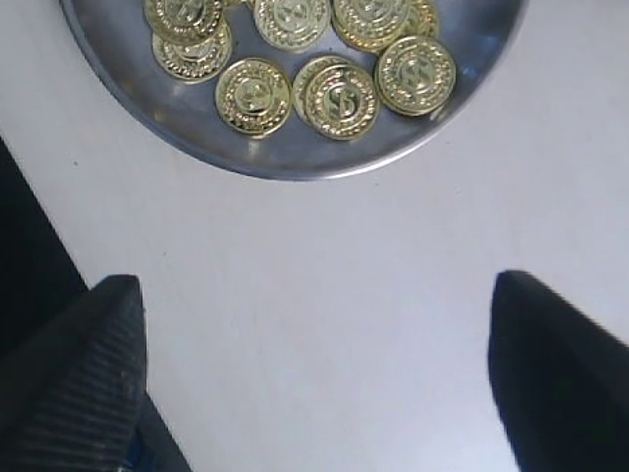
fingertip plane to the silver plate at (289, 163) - 7 inches.
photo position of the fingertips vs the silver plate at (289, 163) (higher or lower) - Lower.
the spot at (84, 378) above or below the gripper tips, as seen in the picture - Below.
